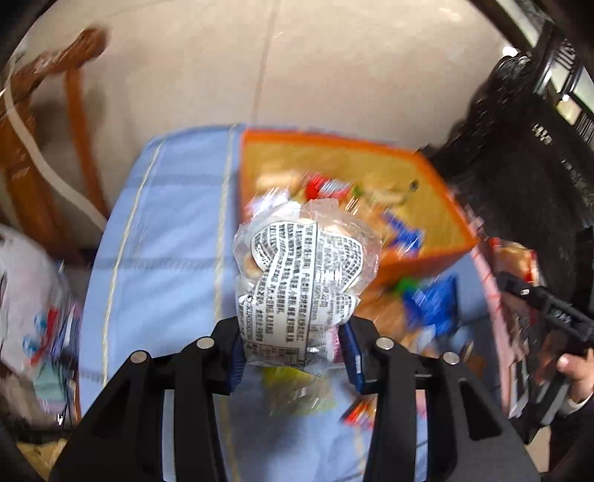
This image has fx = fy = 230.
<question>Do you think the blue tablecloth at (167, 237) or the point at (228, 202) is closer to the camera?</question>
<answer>the blue tablecloth at (167, 237)</answer>
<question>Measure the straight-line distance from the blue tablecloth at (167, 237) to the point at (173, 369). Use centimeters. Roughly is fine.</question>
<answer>28 centimeters</answer>
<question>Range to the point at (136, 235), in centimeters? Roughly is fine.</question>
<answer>29 centimeters</answer>
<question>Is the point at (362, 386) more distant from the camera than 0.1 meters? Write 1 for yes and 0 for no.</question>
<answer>0</answer>
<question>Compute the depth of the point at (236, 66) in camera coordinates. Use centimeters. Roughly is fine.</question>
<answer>32 centimeters</answer>
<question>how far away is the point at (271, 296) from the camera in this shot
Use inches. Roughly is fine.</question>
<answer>3 inches</answer>
